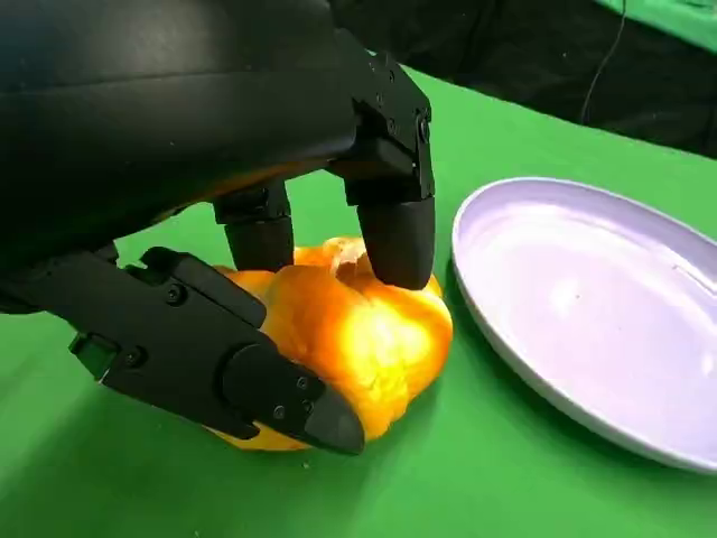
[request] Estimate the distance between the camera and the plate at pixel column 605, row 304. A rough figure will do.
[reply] ~245 mm.
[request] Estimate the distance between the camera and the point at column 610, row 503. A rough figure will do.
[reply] ~160 mm.
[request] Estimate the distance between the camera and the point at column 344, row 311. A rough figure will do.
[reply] ~129 mm.
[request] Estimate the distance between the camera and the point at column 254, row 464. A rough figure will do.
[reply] ~147 mm.
